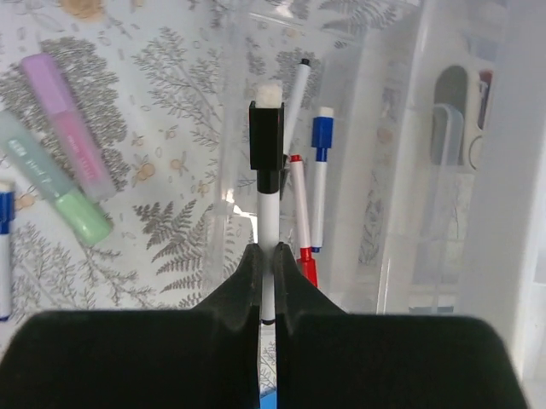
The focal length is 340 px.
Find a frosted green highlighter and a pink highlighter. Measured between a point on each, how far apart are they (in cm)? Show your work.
Frosted green highlighter: pixel (20, 144), depth: about 24.9 cm
Pink highlighter: pixel (52, 91), depth: about 24.8 cm
Offset across the image: about 4.7 cm
Depth offset = 24.9 - 24.8 = 0.1 cm
Total distance = sqrt(offset across the image^2 + depth offset^2) = sqrt(4.7^2 + 0.1^2) = 4.7 cm
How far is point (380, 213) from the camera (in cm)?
28.8
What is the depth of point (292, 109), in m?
0.244
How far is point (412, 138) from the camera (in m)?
0.213
